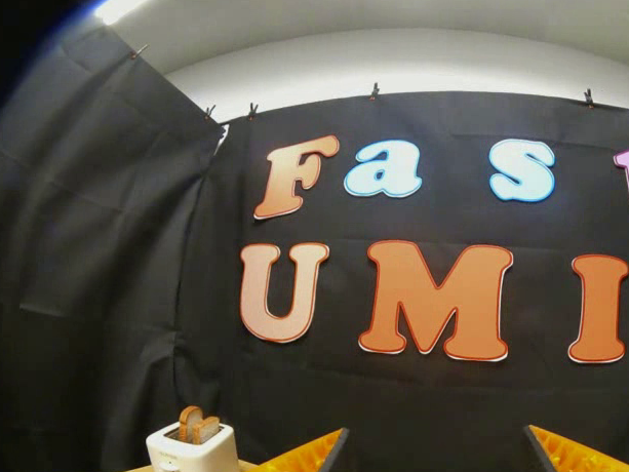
What distance is the spot at pixel (210,457) from the camera at, in cm? Digits only.
=> 45.8
What distance is the spot at pixel (426,237) from the camera at, in cm? Digits only.
=> 82.9
What distance is the spot at pixel (284,168) from the camera at, in cm? Digits only.
=> 113.9
